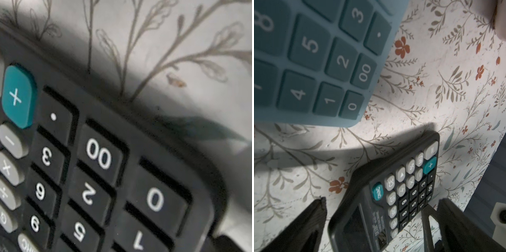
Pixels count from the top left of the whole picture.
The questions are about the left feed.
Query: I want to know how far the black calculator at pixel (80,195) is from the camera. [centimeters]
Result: 13.3
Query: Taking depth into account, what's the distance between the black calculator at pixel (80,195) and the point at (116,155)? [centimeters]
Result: 2.6
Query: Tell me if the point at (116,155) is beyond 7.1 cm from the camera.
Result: Yes.
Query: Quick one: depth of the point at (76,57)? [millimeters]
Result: 135
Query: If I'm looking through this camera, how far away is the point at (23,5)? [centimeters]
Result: 14.4
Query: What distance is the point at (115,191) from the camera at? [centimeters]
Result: 12.3
